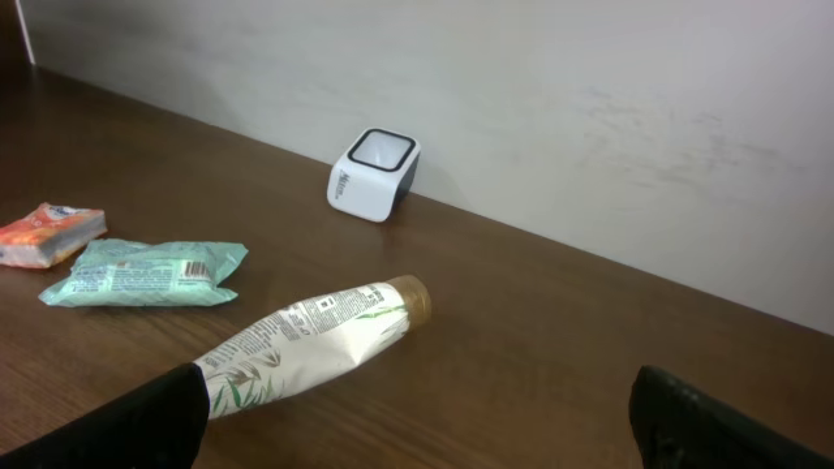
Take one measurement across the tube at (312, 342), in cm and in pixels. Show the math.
Physical span ≈ 6.1 cm
Endpoints: (297, 302), (328, 380)
Span in the image = sqrt((328 - 297)^2 + (380 - 302)^2) = 84 px
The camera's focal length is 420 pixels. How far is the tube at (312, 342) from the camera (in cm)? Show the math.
Depth = focal length * physical span / span in the image = 420 * 6.1 / 84 = 30.5 cm
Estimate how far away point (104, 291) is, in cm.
31.3
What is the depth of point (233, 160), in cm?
63.8
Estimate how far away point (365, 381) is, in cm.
32.0
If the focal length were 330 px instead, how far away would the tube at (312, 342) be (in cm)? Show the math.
Depth = focal length * physical span / span in the image = 330 * 6.1 / 84 = 24.0 cm
